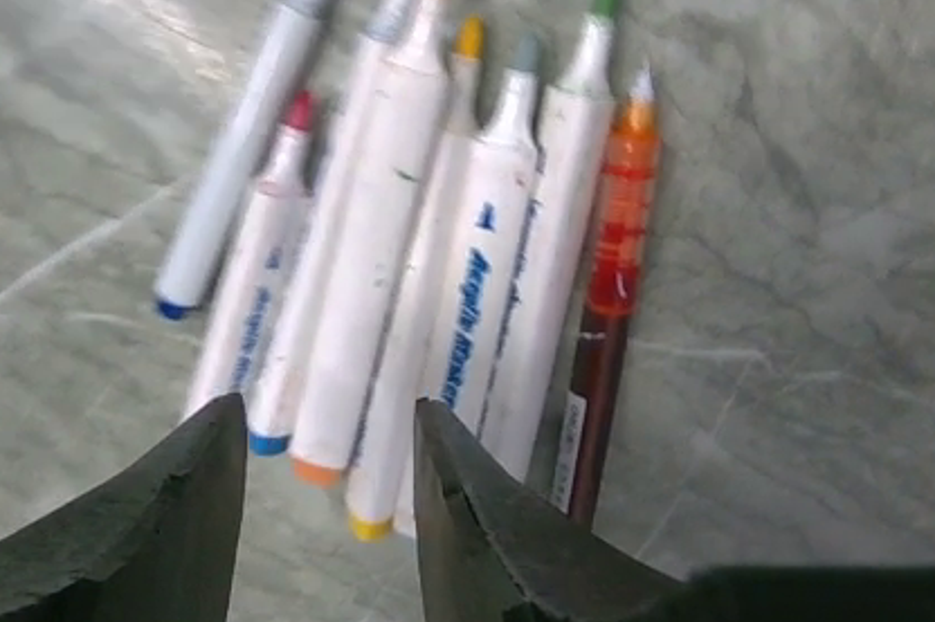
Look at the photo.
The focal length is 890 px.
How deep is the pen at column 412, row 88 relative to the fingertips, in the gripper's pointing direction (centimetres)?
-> 5 cm
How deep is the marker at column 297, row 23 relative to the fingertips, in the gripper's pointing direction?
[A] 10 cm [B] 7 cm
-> [B] 7 cm
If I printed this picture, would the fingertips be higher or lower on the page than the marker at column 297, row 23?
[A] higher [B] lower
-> [B] lower
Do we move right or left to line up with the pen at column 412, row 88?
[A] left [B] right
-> [B] right
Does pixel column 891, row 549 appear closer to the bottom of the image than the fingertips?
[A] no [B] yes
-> [B] yes
